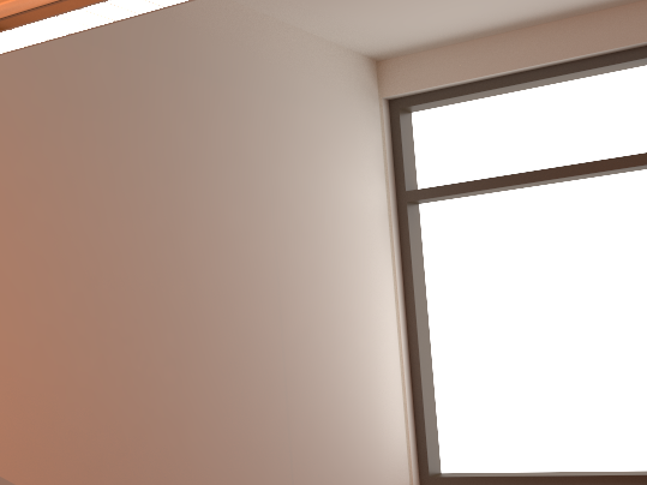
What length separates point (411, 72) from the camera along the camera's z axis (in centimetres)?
594

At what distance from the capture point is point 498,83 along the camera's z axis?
5.73m

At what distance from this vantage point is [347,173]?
5.59 meters

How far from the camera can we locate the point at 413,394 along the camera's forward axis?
592 centimetres

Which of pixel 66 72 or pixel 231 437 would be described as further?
pixel 231 437

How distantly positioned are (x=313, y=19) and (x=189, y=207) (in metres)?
1.34

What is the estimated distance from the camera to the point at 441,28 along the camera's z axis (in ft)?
18.0

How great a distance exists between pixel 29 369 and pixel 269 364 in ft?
4.61

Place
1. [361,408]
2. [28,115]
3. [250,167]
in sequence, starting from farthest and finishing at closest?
[361,408] → [250,167] → [28,115]

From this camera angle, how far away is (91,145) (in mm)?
3969

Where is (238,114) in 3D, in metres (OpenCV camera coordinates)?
(-0.38, -0.57, 4.80)

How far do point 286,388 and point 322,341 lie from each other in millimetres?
400

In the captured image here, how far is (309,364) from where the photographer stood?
16.6 ft

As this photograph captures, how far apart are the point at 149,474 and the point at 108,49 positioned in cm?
162

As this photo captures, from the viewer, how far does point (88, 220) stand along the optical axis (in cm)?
391

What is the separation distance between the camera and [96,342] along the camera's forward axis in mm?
3868

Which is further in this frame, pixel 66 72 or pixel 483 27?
pixel 483 27

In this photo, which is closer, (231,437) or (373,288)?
(231,437)

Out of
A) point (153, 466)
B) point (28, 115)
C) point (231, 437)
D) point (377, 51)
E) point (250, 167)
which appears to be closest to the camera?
point (28, 115)

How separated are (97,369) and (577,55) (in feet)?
9.81

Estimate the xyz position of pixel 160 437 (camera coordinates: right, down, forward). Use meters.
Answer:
(-0.62, 0.75, 4.10)

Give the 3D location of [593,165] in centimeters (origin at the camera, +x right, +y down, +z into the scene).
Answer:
(139, -40, 542)

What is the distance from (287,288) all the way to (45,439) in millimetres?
1631
